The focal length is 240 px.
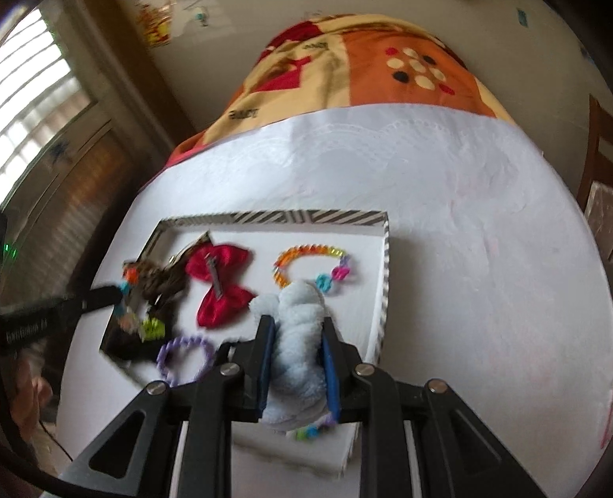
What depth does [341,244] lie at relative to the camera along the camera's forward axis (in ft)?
0.824

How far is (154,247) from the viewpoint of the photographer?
1.033ft

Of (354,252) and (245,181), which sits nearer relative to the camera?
(354,252)

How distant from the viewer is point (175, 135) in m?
0.631

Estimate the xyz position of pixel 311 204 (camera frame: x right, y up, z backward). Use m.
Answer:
(0.006, 0.052, -0.277)

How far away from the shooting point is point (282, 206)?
28.7 centimetres

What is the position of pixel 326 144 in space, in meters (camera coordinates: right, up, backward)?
(0.027, 0.132, -0.285)

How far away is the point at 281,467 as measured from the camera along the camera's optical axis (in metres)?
0.138

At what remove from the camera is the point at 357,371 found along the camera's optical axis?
0.248 feet

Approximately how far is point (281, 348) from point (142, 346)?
21.4cm

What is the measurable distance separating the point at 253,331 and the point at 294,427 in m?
0.132

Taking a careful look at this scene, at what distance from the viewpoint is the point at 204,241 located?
271 mm

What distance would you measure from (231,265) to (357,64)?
39.6 centimetres

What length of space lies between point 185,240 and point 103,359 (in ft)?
0.789

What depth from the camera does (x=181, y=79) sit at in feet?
1.738

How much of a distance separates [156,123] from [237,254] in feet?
2.028

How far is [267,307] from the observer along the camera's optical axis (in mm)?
133

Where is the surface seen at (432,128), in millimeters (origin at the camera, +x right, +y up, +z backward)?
(161, 154, -248)

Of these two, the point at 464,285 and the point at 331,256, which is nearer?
the point at 464,285

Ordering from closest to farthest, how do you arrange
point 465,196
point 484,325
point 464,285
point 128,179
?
point 484,325, point 464,285, point 465,196, point 128,179

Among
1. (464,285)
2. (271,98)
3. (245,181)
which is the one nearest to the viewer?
(464,285)

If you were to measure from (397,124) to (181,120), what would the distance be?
2.263 feet
